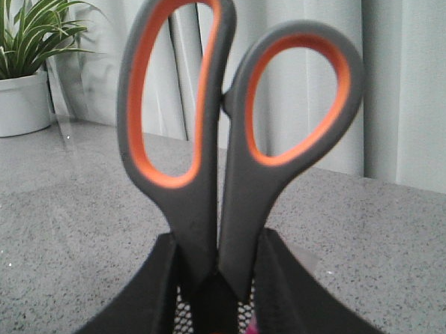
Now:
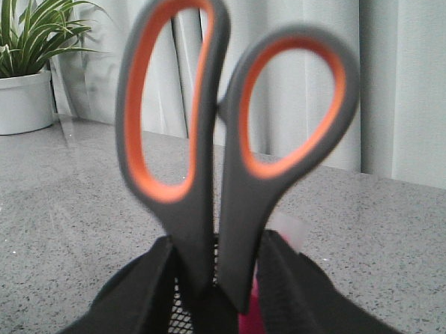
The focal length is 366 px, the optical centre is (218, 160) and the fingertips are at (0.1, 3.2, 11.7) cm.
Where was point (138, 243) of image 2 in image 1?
[137, 254]
